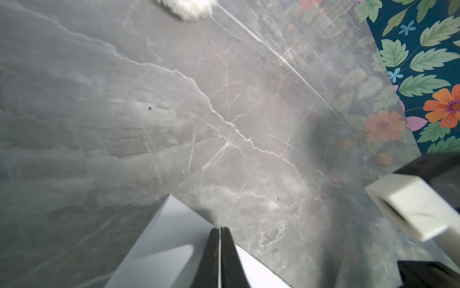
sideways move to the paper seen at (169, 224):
3.0 cm left
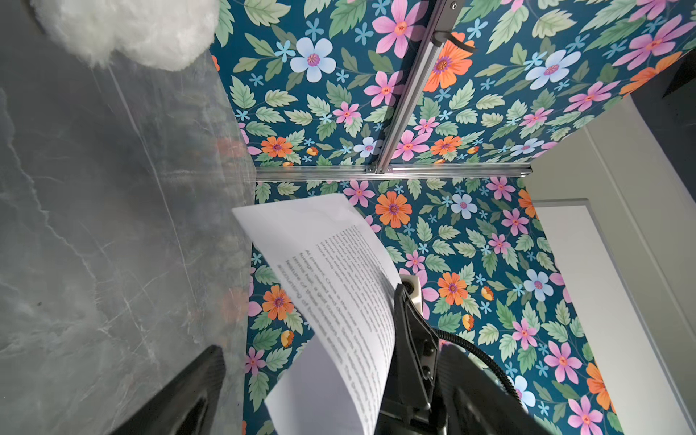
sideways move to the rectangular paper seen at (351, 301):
0.8 cm right
